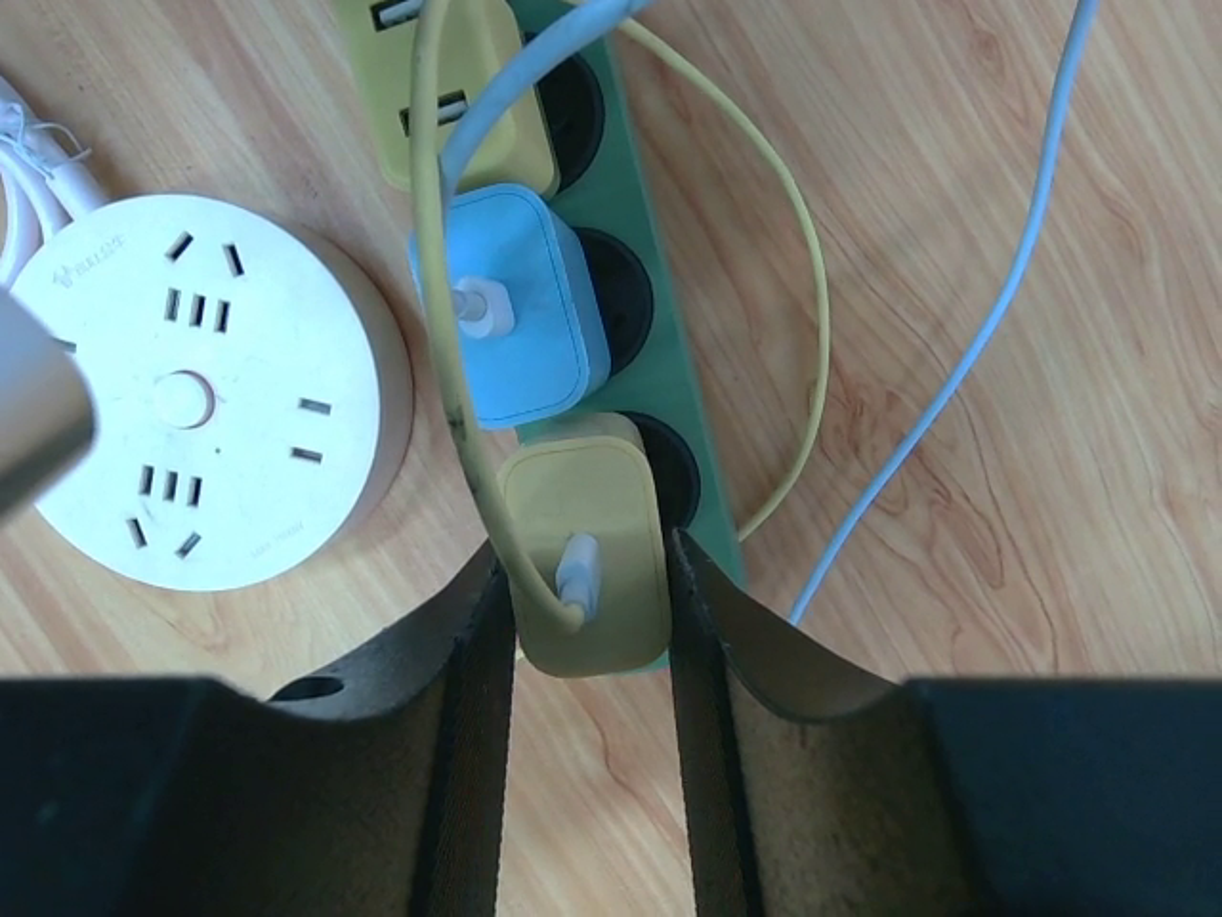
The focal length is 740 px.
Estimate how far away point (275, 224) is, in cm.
17.8
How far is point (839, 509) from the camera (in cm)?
21.3
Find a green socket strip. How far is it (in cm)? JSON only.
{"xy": [655, 386], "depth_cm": 15.9}
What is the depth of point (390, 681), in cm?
7.7
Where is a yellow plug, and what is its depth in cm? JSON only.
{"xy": [482, 39], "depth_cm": 12.0}
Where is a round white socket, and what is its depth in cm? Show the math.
Position in the image: (239, 352)
Edges: (194, 198), (242, 585)
Apparent span = √((242 - 194)² + (585 - 198)²) = 390 px
True span ≈ 9.7 cm
Distance from the camera = focal length · true span / apparent span = 740 · 9.7 / 390 = 18.4 cm
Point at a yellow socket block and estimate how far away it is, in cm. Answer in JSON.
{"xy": [583, 478], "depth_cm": 12.3}
